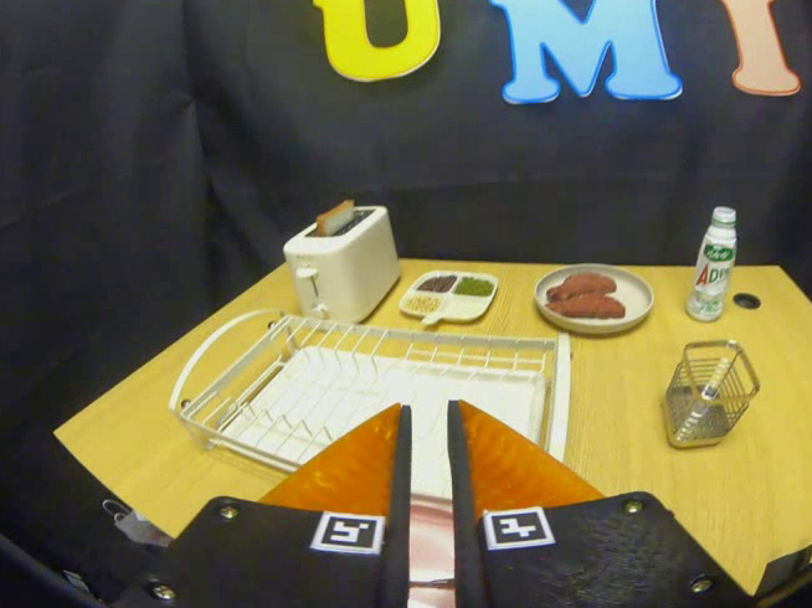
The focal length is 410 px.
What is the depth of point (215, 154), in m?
1.000
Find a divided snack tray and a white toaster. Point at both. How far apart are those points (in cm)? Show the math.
Divided snack tray: at (448, 295), depth ≈ 71.9 cm
White toaster: at (342, 268), depth ≈ 62.0 cm
Offset across the image ≈ 18.0 cm
Depth offset = 71.9 − 62.0 = 9.9 cm
Straight-line distance = √(offset across the image² + depth offset²) = √(18.0² + 9.9²) = 20.5 cm
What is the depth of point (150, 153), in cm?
85.7
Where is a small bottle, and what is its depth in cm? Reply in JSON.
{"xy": [714, 266], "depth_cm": 49.1}
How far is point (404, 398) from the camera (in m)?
0.468
